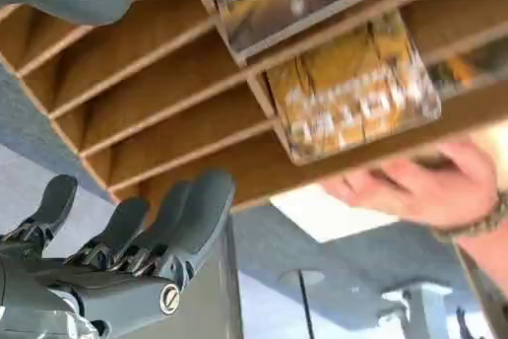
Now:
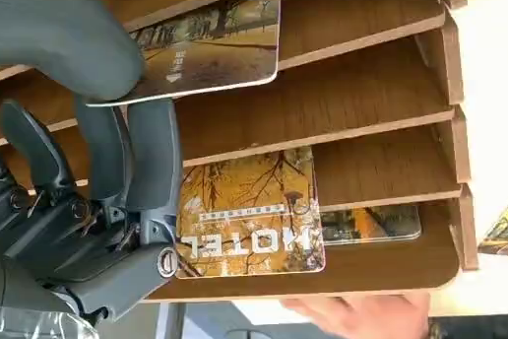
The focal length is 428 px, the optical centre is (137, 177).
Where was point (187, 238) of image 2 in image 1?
[297, 125]
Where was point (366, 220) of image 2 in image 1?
[464, 68]
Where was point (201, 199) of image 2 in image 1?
[300, 89]
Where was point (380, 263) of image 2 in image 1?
[488, 101]
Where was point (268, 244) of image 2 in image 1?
[378, 106]
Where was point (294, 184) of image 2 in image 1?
[391, 48]
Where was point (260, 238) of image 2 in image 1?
[369, 103]
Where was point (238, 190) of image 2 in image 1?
[336, 70]
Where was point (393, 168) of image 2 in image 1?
[486, 5]
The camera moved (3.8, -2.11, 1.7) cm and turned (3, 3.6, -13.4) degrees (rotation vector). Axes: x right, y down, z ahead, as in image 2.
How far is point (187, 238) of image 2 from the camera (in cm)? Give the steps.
Same point in image 1: (297, 125)
Lens distortion: small
Without the rotation = (297, 125) rotated by (-3, -3.6, 13.4) degrees = (272, 183)
Disparity in x = 272 - 187 = 85 px
Pixels from centre = 272 - 137 = 135 px
Depth = (focal length × move right - pixels from centre × move ahead) / disparity = (428 × 3.8 - 135 × 1.7) / 85 = (1626.4 - 229.5) / 85 = 1396.9 / 85 = 16.4 cm
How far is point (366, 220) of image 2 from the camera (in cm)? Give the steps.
Same point in image 1: (464, 68)
Lens distortion: small
Without the rotation = (464, 68) rotated by (-3, -3.6, 13.4) degrees = (434, 167)
Disparity in x = 434 - 366 = 68 px
Pixels from centre = 434 - 137 = 297 px
Depth = (focal length × move right - pixels from centre × move ahead) / disparity = (428 × 3.8 - 297 × 1.7) / 68 = (1626.4 - 504.9) / 68 = 1121.5 / 68 = 16.5 cm
